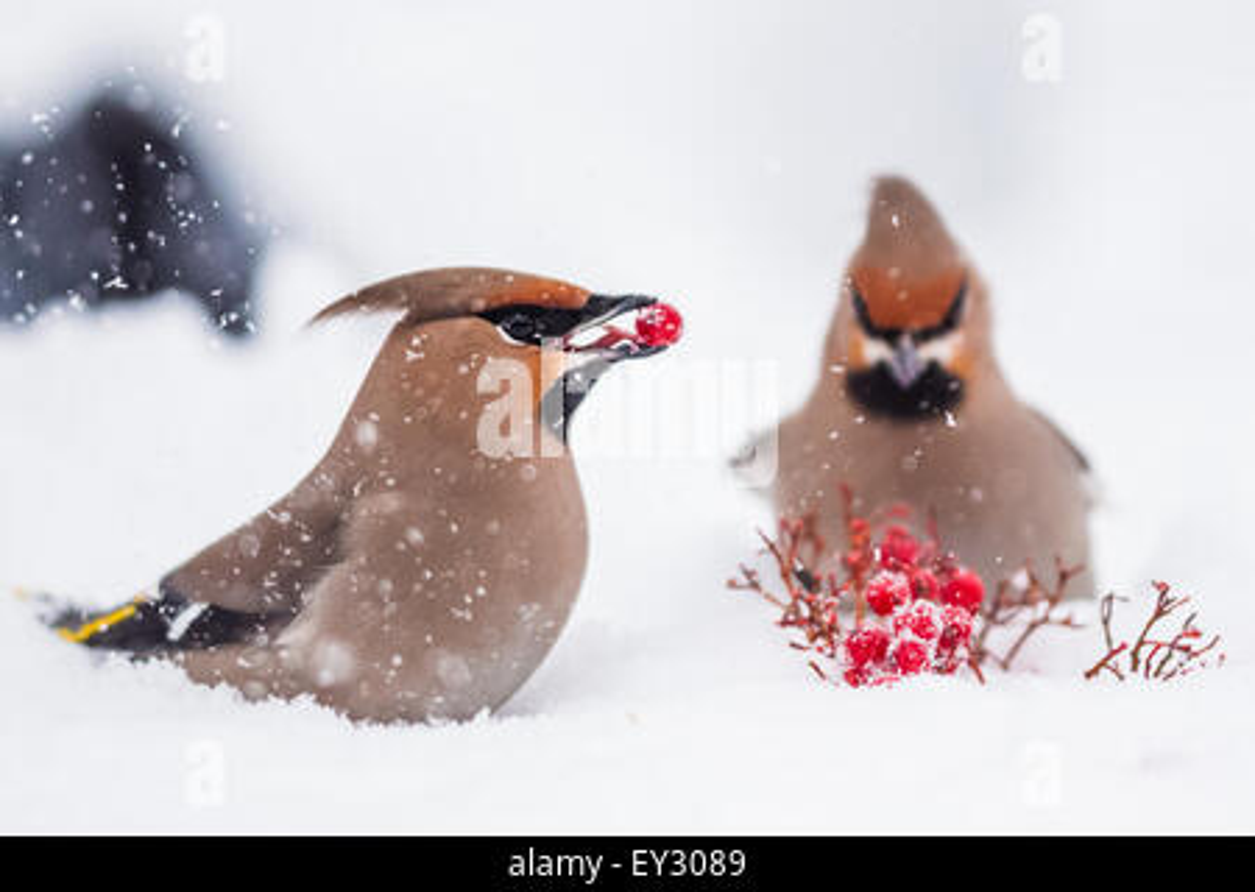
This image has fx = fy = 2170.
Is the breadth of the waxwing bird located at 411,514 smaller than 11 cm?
Yes.

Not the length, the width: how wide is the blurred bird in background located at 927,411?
Somewhere near 6.0 cm.

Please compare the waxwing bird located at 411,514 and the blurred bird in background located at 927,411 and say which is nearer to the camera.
The waxwing bird is nearer the lens.

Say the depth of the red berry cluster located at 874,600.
Looks like 43.2 cm.

